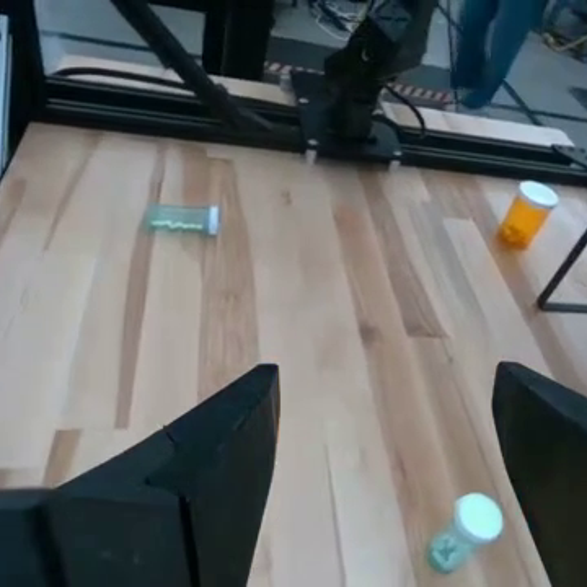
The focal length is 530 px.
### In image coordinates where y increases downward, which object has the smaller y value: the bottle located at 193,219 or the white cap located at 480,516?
the bottle

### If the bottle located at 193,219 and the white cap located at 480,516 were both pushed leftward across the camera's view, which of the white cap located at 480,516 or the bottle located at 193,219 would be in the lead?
the bottle

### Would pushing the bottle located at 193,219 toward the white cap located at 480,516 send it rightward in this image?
yes

